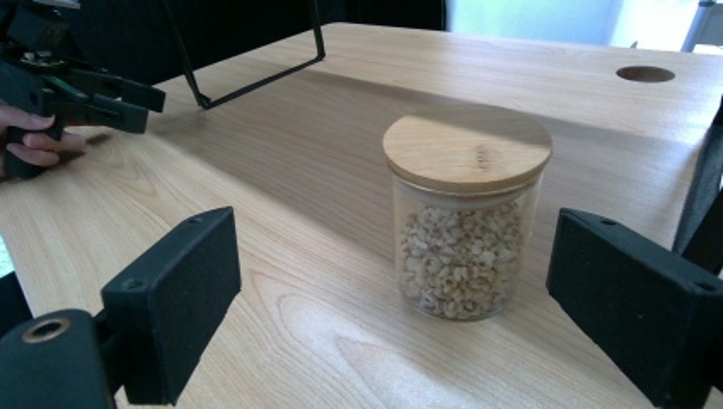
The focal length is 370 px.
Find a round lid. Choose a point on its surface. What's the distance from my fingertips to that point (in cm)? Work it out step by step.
Where the fingertips would meet: pixel (389, 232), depth ≈ 11.2 cm
Round lid: pixel (461, 149), depth ≈ 14.5 cm
Forward = object depth - fingertip depth = 14.5 - 11.2 = 3.3 cm
Right of the fingertips ≈ 3.1 cm
Down from the fingertips ≈ -3.0 cm
Distance = √(forward² + right² + down²) = √(3.3² + 3.1² + (-3.0)²) = 5.4 cm
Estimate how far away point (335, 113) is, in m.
0.385
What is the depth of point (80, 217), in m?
0.287
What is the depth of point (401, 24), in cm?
157.9
